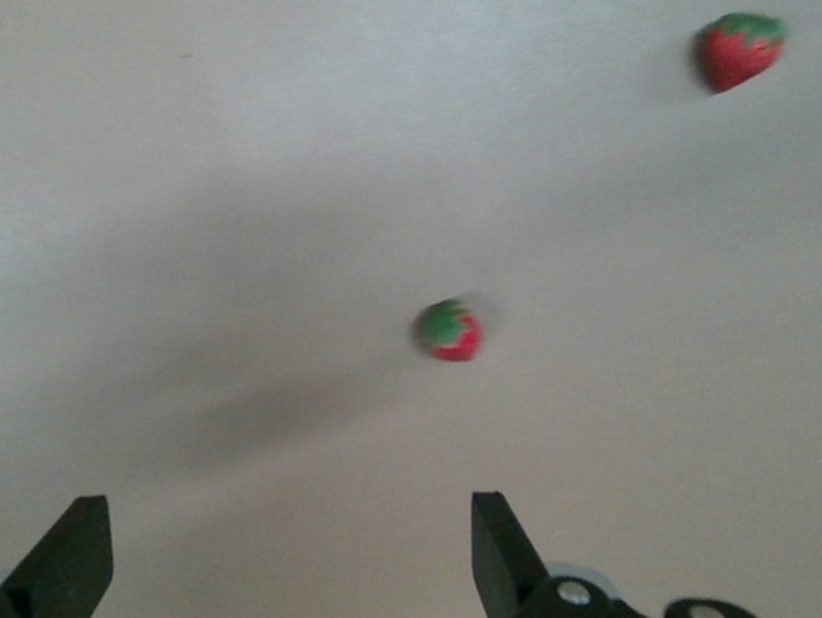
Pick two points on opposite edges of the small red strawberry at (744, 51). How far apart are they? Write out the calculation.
Actual span ≈ 3.3 cm
Opposite edges: (725, 15), (757, 74)
Span in the image = √((757 − 725)² + (74 − 15)²) = 67 px
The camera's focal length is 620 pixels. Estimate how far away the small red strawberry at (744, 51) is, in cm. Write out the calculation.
Depth = focal length × actual span ÷ span in the image = 620 × 3.3 ÷ 67 = 30.5 cm
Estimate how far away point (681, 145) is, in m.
0.32
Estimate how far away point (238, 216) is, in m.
0.33
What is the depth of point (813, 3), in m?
0.30
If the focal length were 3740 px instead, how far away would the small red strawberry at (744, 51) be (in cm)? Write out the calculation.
Depth = focal length × actual span ÷ span in the image = 3740 × 3.3 ÷ 67 = 184.2 cm
